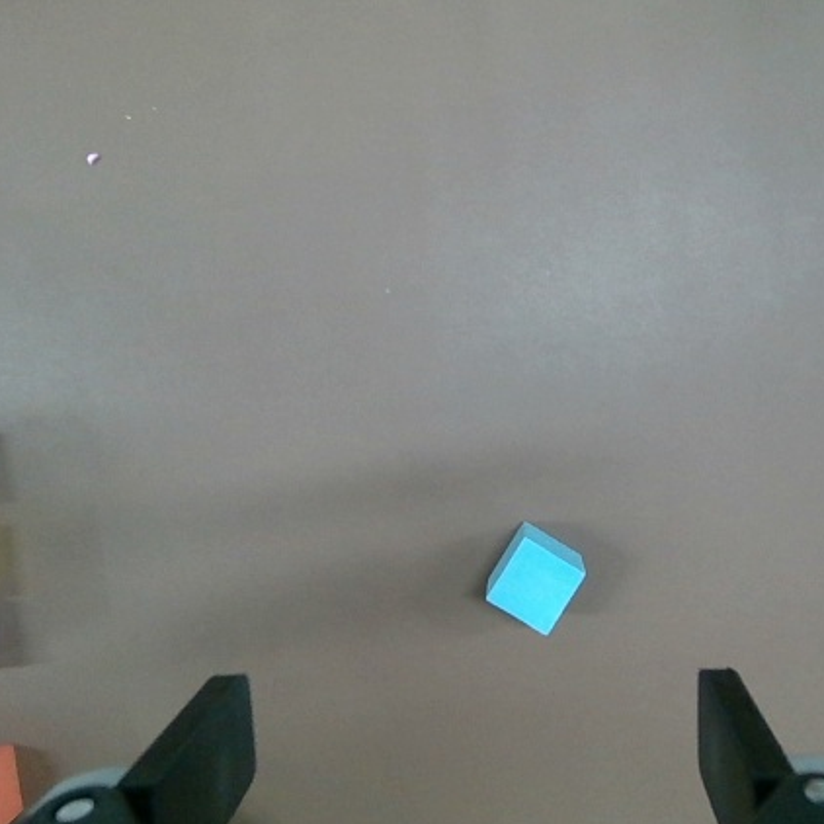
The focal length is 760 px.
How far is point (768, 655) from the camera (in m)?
0.674
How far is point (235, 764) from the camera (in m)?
0.140
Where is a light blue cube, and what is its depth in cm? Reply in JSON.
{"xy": [537, 576], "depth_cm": 60.7}
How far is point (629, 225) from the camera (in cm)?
64.5
